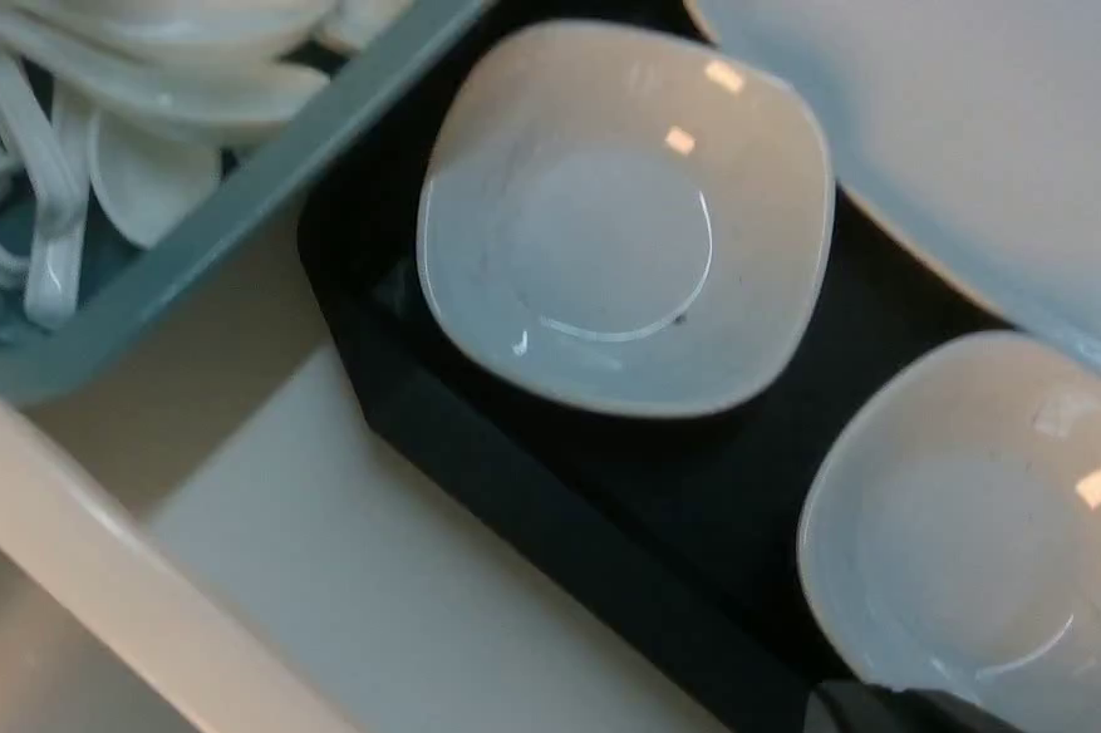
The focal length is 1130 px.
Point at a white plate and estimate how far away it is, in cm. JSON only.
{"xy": [1043, 123], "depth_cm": 38.5}
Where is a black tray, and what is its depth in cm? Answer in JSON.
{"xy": [647, 510], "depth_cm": 36.2}
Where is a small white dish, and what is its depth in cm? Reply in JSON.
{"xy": [630, 186], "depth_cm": 37.4}
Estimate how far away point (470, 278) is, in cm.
35.2
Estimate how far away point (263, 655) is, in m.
0.212
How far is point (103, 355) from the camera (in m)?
0.269
